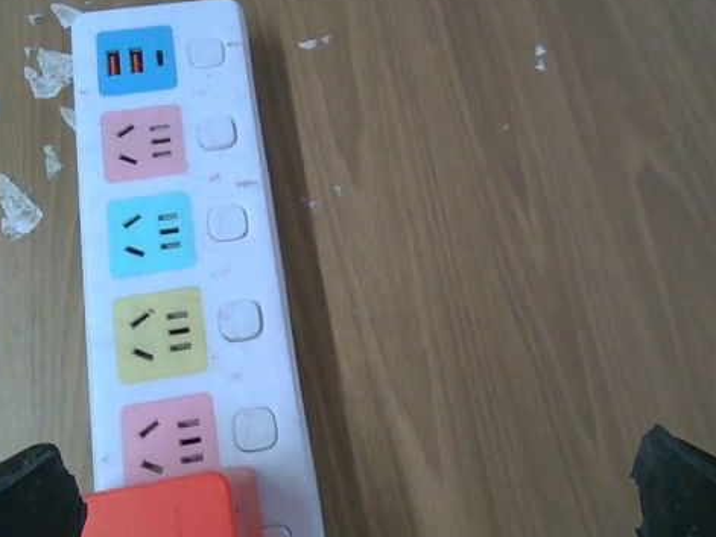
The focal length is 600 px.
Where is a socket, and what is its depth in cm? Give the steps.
Pixel: (158, 326)
Edges: (116, 341), (203, 329)
Span in pixels = √((203 - 116)² + (341 - 329)²) = 88 px
True span ≈ 3.3 cm
Distance from the camera = focal length × true span / span in pixels = 600 × 3.3 / 88 = 22.5 cm
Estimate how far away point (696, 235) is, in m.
0.292
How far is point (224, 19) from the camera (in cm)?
27.4
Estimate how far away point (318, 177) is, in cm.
28.7
